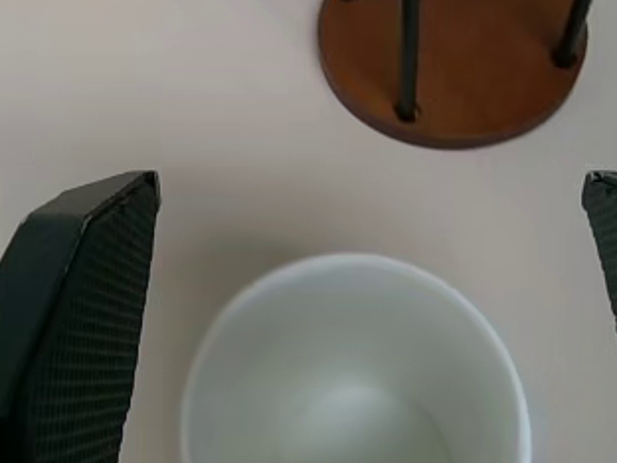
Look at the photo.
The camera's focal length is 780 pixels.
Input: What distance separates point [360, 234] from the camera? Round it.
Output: 11 inches
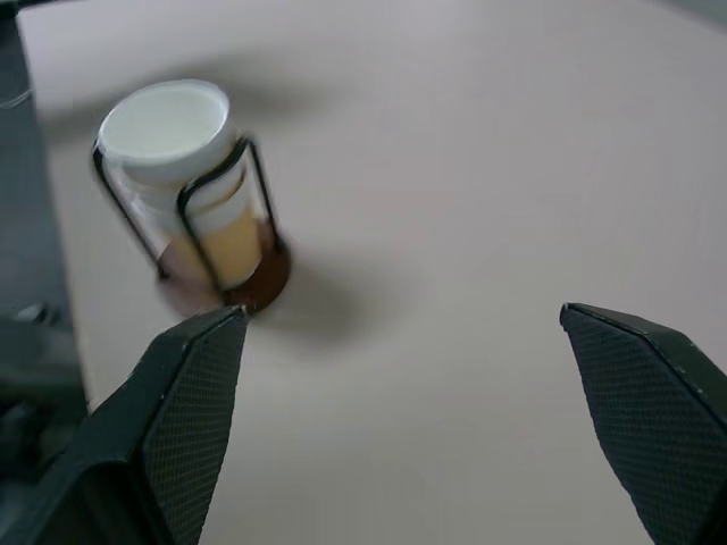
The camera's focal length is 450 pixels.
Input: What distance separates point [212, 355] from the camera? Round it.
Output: 3 inches
